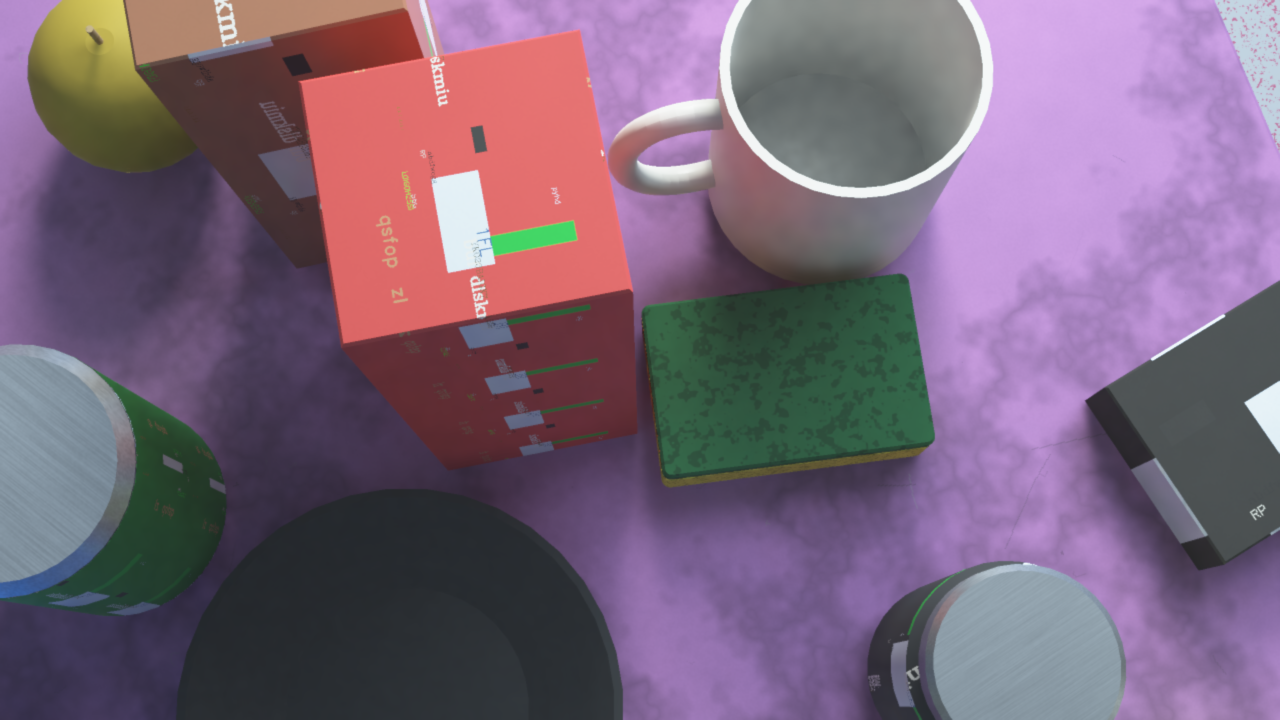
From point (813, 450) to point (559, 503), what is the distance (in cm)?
9.3

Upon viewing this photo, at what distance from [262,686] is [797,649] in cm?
18.4

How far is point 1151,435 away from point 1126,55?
0.499 ft

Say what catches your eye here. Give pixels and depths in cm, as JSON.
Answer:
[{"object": "box", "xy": [478, 247], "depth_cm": 36.9}, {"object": "mug", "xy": [827, 126], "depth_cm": 58.5}]

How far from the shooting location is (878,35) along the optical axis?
21.54 inches

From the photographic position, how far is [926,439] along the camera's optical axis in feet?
1.762

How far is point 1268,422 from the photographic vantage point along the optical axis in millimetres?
539

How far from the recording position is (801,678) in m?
0.548

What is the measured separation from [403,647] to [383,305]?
0.699ft

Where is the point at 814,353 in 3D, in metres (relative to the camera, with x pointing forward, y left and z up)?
(0.543, -0.060, 0.002)

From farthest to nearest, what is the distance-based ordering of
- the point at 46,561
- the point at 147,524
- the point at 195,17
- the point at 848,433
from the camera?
the point at 848,433 > the point at 147,524 > the point at 46,561 > the point at 195,17

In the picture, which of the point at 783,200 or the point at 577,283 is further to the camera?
the point at 783,200

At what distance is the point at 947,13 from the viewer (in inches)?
19.72

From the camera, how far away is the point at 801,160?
0.583 m

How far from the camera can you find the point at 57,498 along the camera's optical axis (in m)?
0.451

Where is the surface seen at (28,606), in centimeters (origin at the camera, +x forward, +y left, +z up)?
(55.4, 21.4, -8.6)

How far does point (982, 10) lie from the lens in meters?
0.599

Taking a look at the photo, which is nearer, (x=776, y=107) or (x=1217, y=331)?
(x=1217, y=331)
